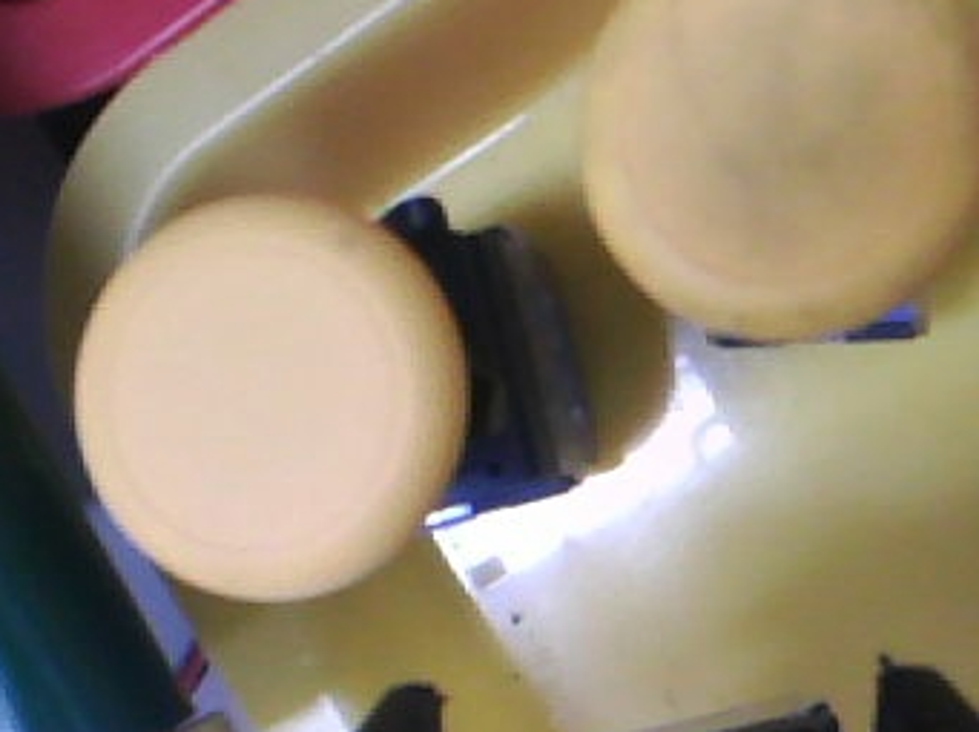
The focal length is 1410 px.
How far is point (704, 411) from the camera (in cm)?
20.7
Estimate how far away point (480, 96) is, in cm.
20.5
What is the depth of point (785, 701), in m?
0.207
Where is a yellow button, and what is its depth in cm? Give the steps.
Pixel: (274, 377)
Edges: (271, 199), (271, 598)
Size in the image = 598 - 199 = 399 px
Real size ≈ 3.8 cm
Depth = focal length × real size / size in the image = 1410 × 3.8 / 399 = 13.4 cm
